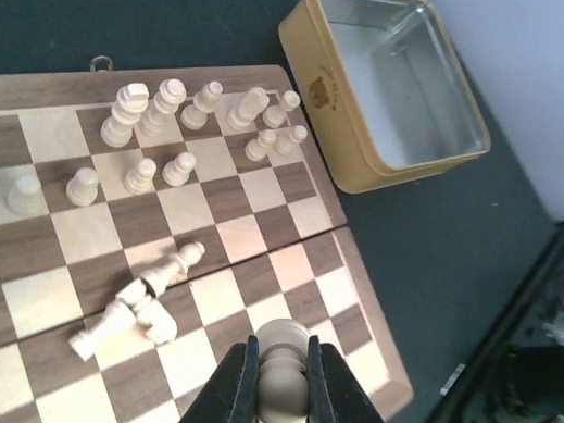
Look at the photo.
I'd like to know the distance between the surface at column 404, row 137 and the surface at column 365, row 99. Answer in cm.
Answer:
Straight line: 6.0 centimeters.
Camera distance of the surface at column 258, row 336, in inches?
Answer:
Somewhere near 3.9 inches.
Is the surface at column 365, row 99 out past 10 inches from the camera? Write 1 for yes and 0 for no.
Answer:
1
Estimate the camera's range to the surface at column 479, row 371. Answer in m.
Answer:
The surface at column 479, row 371 sits about 0.406 meters away.
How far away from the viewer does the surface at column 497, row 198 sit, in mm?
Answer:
Somewhere near 530 millimeters.
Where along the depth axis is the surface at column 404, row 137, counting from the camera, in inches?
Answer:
Estimated at 18.1 inches.
